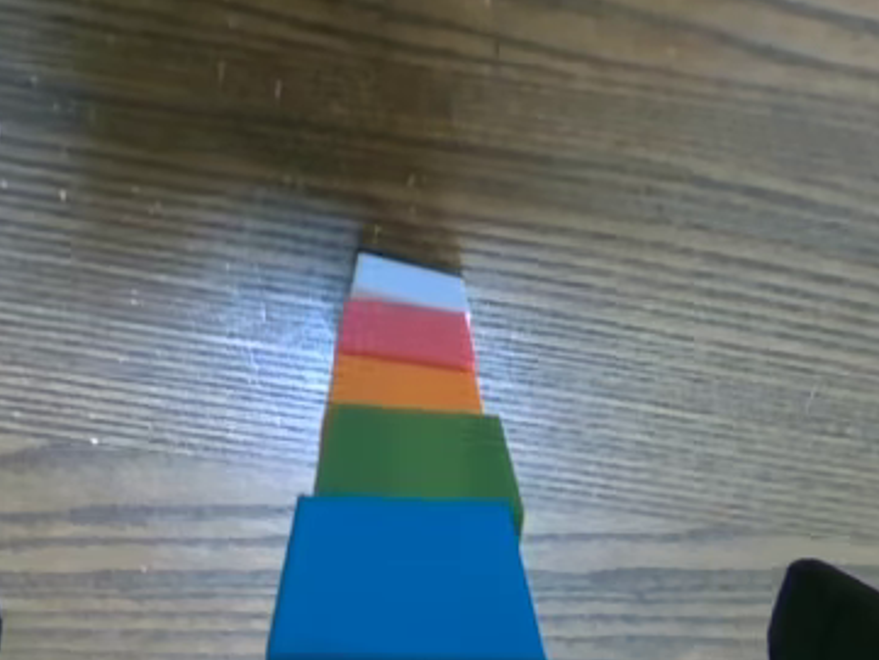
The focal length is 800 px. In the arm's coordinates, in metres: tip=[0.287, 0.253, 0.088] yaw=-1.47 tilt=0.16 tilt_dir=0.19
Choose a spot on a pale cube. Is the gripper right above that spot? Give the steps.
Pale cube: pixel (405, 281)
Spot straight below the gripper: (380, 598)
Offset right in the picture ≈ 0.003 m
Offset up in the picture ≈ 0.018 m
Picture right, in the arm's axes = (cos(yaw), sin(yaw)) = (cos(-1.47), sin(-1.47)) = (0.101, -0.995)
Picture up, in the arm's axes = (-sin(yaw), cos(yaw)) = (0.995, 0.101)
Move = offset right × picture right + offset up × picture up = 0.003 × (0.101, -0.995) + 0.018 × (0.995, 0.101) = (0.018, -0.001) m
Goal = tip + move = (0.287, 0.253) + (0.018, -0.001) = (0.305, 0.252) m
Length of the move = √(0.018² + (-0.001)²) = 0.018 m
Lined up (within 0.02 m)? 0.018 < 0.02, so yes
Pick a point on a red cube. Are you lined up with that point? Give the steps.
Red cube: pixel (405, 334)
Spot straight below the gripper: (380, 598)
Offset right in the picture ≈ 0.003 m
Offset up in the picture ≈ 0.015 m
Picture right, in the arm's axes = (cos(yaw), sin(yaw)) = (cos(-1.47), sin(-1.47)) = (0.101, -0.995)
Picture up, in the arm's axes = (-sin(yaw), cos(yaw)) = (0.995, 0.101)
Move = offset right × picture right + offset up × picture up = 0.003 × (0.101, -0.995) + 0.015 × (0.995, 0.101) = (0.015, -0.001) m
Goal = tip + move = (0.287, 0.253) + (0.015, -0.001) = (0.302, 0.252) m
Length of the move = √(0.015² + (-0.001)²) = 0.015 m
Lined up (within 0.02 m)? 0.015 < 0.02, so yes
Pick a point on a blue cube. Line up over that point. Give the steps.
Blue cube: pixel (405, 651)
Spot straight below the gripper: (380, 598)
Offset right in the picture ≈ 0.003 m
Offset up in the picture ≈ 0.009 m, after correcting for the viewing angle (in raw pixels, the point is below the landing spot)
Picture right, in the arm's axes = (cos(yaw), sin(yaw)) = (cos(-1.47), sin(-1.47)) = (0.101, -0.995)
Picture up, in the arm's axes = (-sin(yaw), cos(yaw)) = (0.995, 0.101)
Move = offset right × picture right + offset up × picture up = 0.003 × (0.101, -0.995) + 0.009 × (0.995, 0.101) = (0.009, -0.002) m
Goal = tip + move = (0.287, 0.253) + (0.009, -0.002) = (0.296, 0.251) m
Length of the move = √(0.009² + (-0.002)²) = 0.009 m
Already lined up (within 0.02 m)? 0.009 < 0.02, so yes
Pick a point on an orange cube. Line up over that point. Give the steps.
Orange cube: pixel (405, 386)
Spot straight below the gripper: (380, 598)
Offset right in the picture ≈ 0.002 m
Offset up in the picture ≈ 0.014 m
Picture right, in the arm's axes = (cos(yaw), sin(yaw)) = (cos(-1.47), sin(-1.47)) = (0.101, -0.995)
Picture up, in the arm's axes = (-sin(yaw), cos(yaw)) = (0.995, 0.101)
Move = offset right × picture right + offset up × picture up = 0.002 × (0.101, -0.995) + 0.014 × (0.995, 0.101) = (0.014, -0.001) m
Goal = tip + move = (0.287, 0.253) + (0.014, -0.001) = (0.301, 0.252) m
Length of the move = √(0.014² + (-0.001)²) = 0.014 m
Already lined up (within 0.02 m)? 0.014 < 0.02, so yes
